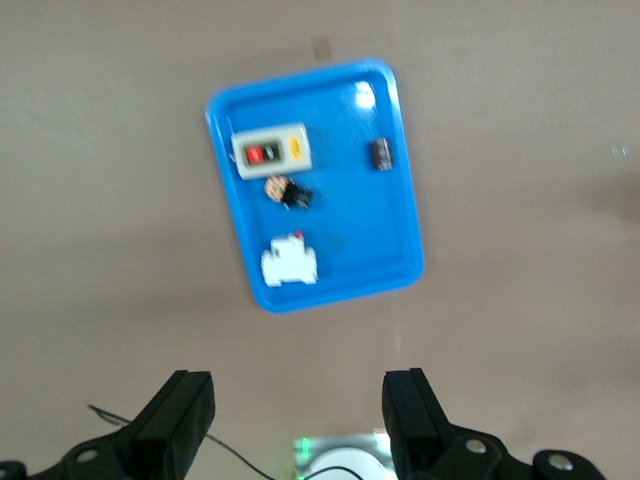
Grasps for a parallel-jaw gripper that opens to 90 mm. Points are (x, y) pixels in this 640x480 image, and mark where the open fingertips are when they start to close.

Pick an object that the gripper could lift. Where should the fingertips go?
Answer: [[260, 258], [318, 254]]

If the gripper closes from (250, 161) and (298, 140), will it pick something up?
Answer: No

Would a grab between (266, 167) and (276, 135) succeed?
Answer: No

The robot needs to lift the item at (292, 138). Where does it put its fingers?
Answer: [[268, 123], [277, 178]]

